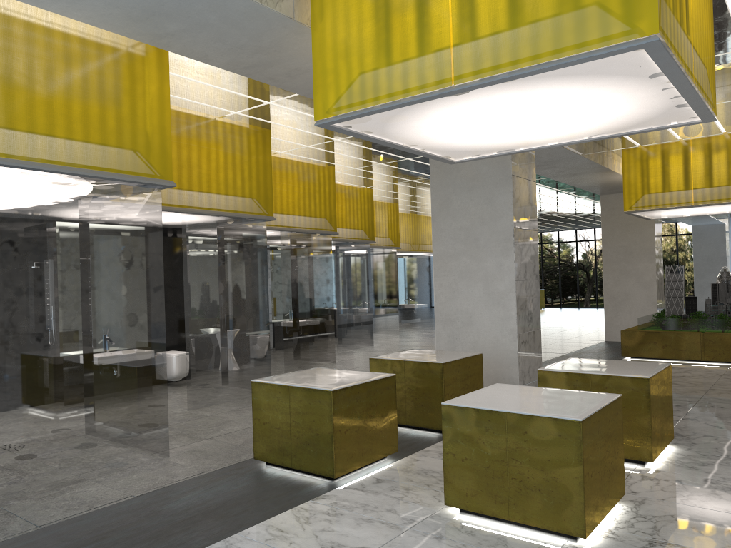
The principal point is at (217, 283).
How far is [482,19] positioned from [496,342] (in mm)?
7912

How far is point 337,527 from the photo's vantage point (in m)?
6.01

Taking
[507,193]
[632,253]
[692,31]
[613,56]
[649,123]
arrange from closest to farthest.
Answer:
1. [613,56]
2. [692,31]
3. [649,123]
4. [507,193]
5. [632,253]

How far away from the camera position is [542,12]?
498 cm

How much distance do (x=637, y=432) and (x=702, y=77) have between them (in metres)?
4.21

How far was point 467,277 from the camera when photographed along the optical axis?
12136mm

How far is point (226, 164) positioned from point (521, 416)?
830 cm

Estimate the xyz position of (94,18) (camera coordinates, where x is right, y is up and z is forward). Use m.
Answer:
(-1.32, 2.88, 6.61)

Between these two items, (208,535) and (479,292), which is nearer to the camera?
(208,535)

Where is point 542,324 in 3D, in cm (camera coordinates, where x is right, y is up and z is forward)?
(1659, -210, 3114)

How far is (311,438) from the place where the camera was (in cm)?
744

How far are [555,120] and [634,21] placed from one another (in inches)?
91.1

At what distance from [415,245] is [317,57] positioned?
2692 centimetres

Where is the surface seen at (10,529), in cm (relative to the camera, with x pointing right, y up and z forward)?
(-211, -251, 619)

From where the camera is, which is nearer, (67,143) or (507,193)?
(67,143)

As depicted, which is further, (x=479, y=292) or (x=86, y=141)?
(x=479, y=292)

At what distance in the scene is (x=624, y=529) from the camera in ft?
19.0

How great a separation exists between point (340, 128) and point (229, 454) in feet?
15.6

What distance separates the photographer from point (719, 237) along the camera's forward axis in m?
37.4

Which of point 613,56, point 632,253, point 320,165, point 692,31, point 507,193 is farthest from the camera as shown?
point 632,253

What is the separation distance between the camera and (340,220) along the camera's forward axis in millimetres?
21252

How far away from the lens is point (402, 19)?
5.86 metres

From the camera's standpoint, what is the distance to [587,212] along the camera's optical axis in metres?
33.4
